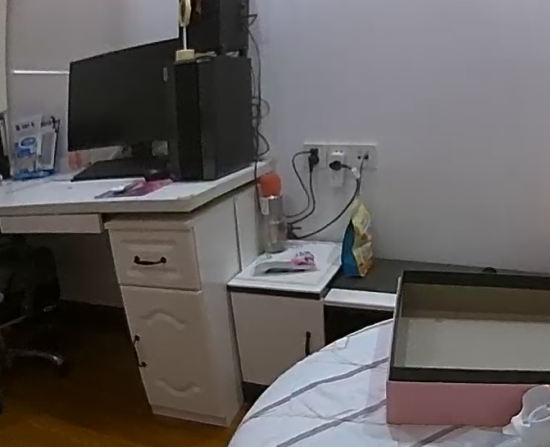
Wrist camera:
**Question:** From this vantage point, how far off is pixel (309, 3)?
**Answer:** Its depth is about 160.7 cm.

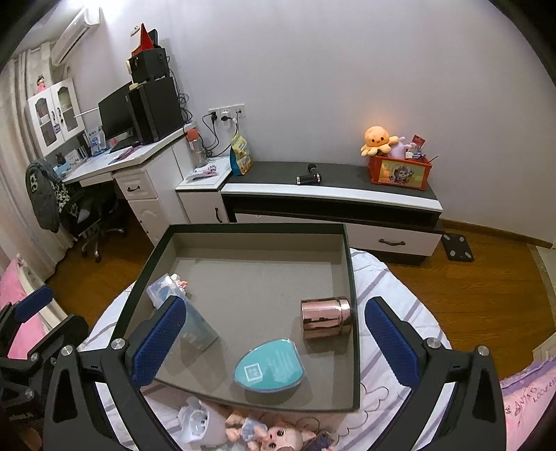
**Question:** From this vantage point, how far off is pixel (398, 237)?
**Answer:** Its depth is about 100.1 cm.

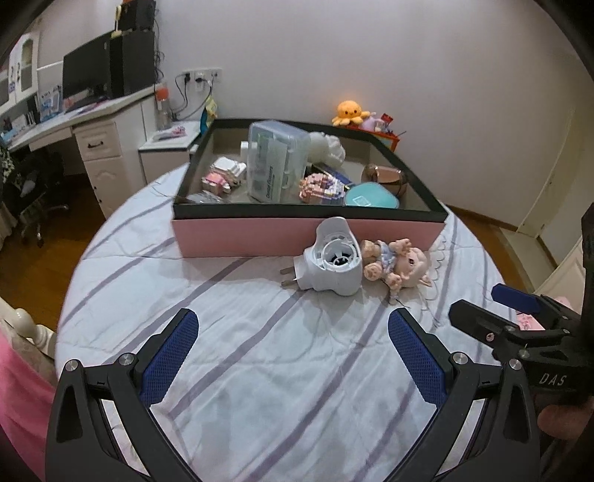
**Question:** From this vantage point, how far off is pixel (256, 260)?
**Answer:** Its depth is about 20.9 cm.

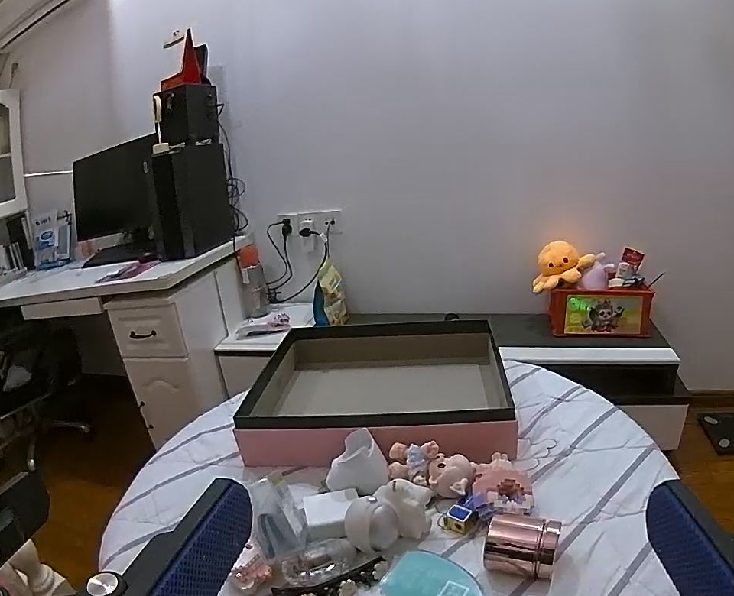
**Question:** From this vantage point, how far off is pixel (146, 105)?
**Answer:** Its depth is about 174.9 cm.

